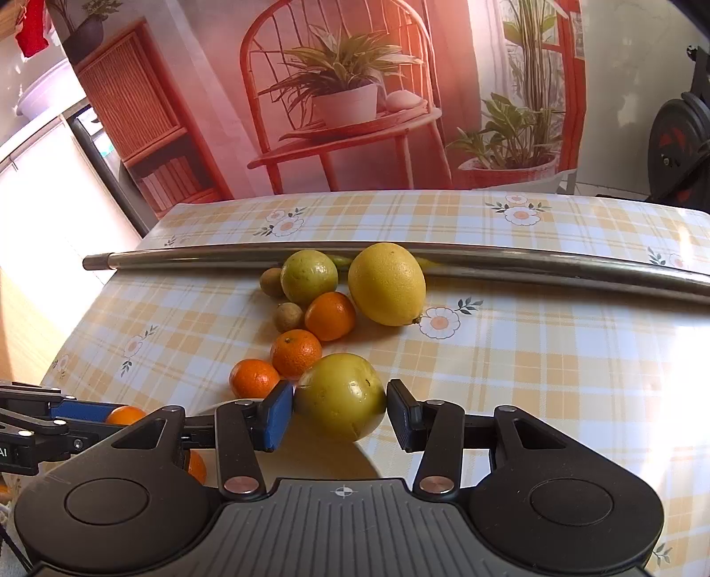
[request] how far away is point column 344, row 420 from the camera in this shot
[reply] 5 inches.
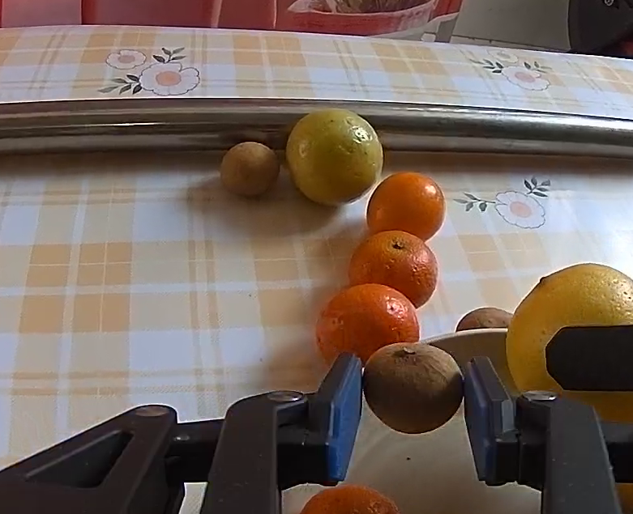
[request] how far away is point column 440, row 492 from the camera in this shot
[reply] 8 inches.
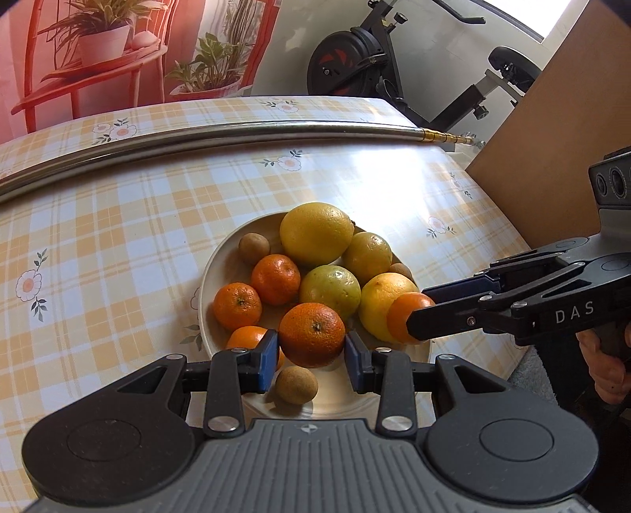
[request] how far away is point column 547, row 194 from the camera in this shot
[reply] 17 inches.
